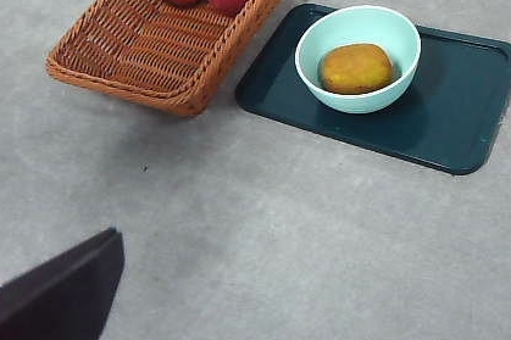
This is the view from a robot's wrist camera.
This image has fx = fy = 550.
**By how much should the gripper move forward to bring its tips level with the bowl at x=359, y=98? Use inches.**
14.2

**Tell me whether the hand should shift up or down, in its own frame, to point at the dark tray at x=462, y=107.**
down

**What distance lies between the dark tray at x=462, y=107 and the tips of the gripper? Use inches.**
16.8

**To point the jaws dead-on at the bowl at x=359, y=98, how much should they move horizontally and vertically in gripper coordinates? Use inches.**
right: 1.2, down: 3.7

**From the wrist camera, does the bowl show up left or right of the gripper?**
right

